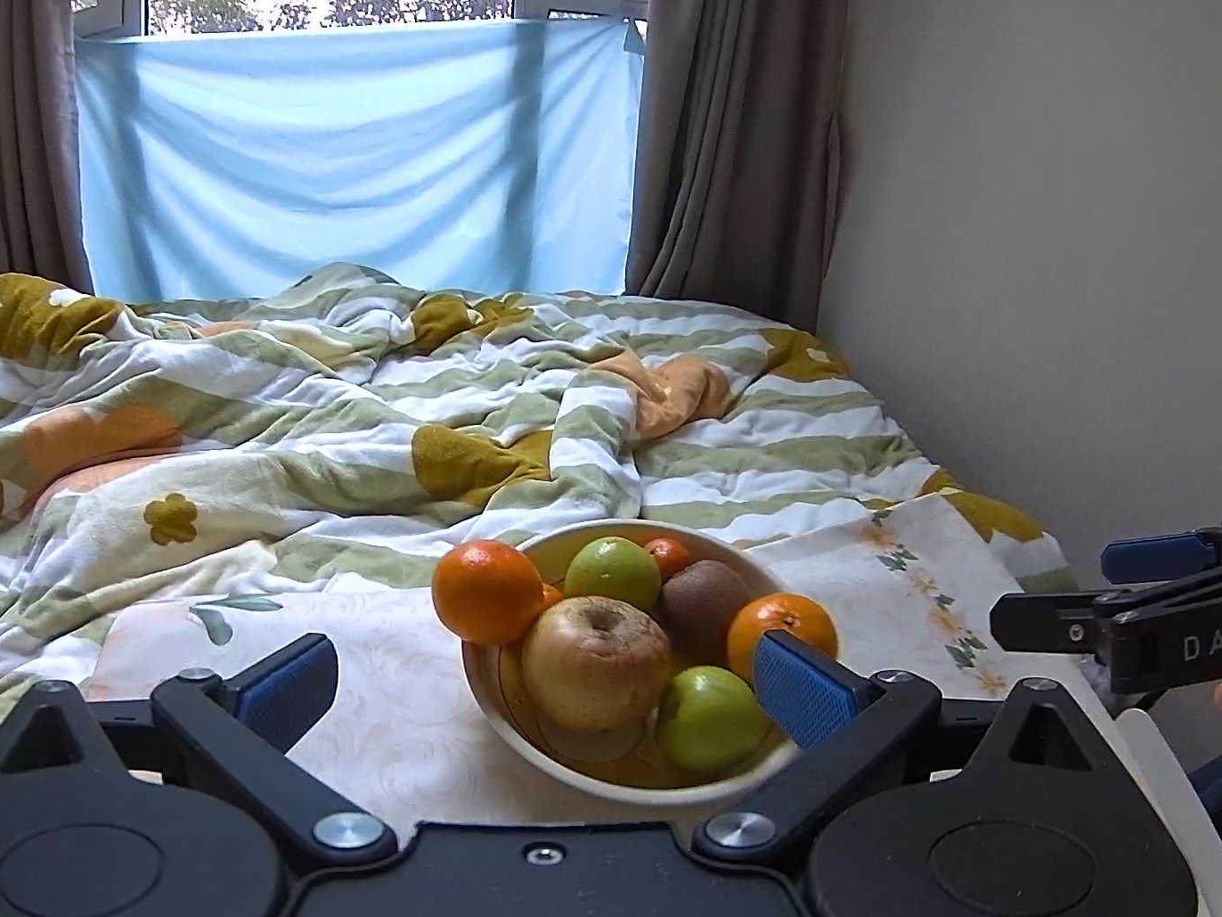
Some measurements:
Is the orange at <488, 591> small enough across to fit a 10cm opening?
yes

Straight-line distance, the striped quilt at <87, 458> to the orange at <488, 591> in centimetres? Leave out the unit.
69.7

